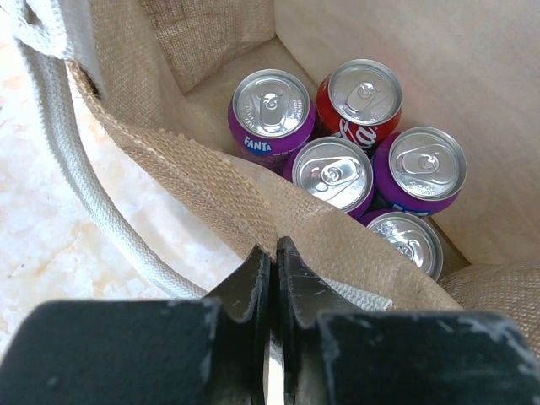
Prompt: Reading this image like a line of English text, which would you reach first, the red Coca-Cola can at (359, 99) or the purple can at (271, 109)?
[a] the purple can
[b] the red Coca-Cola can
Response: [a]

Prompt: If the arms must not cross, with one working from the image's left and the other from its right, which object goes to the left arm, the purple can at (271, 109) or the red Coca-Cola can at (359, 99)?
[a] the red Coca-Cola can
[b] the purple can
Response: [b]

